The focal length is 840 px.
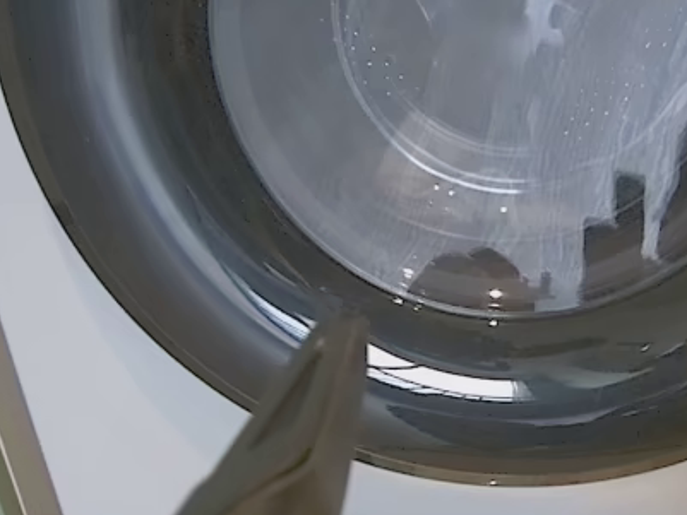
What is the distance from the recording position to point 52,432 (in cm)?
59.4

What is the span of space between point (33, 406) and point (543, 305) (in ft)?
1.083

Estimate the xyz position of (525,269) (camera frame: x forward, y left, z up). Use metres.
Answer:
(0.480, -0.106, -0.008)

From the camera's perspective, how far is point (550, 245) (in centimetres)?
47.0

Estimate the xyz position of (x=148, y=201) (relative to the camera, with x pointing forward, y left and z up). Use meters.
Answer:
(0.464, 0.098, 0.029)

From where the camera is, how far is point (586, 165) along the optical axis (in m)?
0.444

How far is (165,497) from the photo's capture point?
1.989 feet

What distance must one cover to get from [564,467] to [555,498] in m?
0.085

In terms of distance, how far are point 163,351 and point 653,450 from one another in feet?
0.971

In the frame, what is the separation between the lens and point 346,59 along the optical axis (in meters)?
0.446

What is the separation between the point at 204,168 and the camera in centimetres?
46.8

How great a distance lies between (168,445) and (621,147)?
34.6 cm

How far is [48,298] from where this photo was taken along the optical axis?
0.536 metres

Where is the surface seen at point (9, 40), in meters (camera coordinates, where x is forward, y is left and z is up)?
(0.419, 0.150, 0.101)

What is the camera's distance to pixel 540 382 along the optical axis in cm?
47.6

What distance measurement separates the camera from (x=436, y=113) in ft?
1.487
